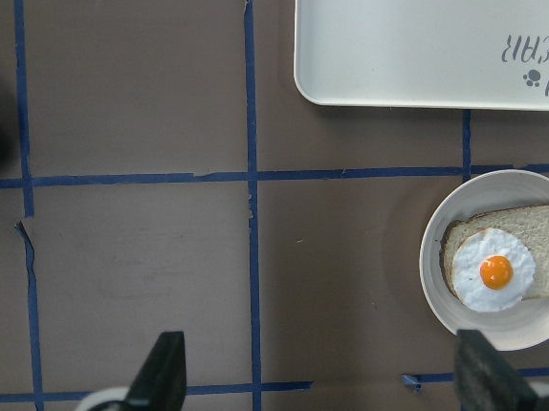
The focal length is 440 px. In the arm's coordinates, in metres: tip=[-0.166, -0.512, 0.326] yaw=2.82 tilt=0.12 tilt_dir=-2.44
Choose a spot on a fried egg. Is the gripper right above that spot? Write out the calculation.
Fried egg: at (493, 268)
Where the gripper would land: (277, 233)
Offset right in the picture ≈ 0.226 m
Offset up in the picture ≈ -0.040 m
Picture right, in the arm's axes = (cos(yaw), sin(yaw)) = (cos(2.82), sin(2.82)) = (-0.949, 0.316)
Picture up, in the arm's axes = (-sin(yaw), cos(yaw)) = (-0.316, -0.949)
Move = offset right · picture right + offset up · picture up = 0.226 · (-0.949, 0.316) + (-0.040) · (-0.316, -0.949) = (-0.202, 0.109) m
Goal = tip + move = (-0.166, -0.512) + (-0.202, 0.109) = (-0.368, -0.403) m
Length of the move = √((-0.202)² + 0.109²) = 0.230 m
Lined up (within 0.02 m)? 0.230 ≥ 0.02, so no
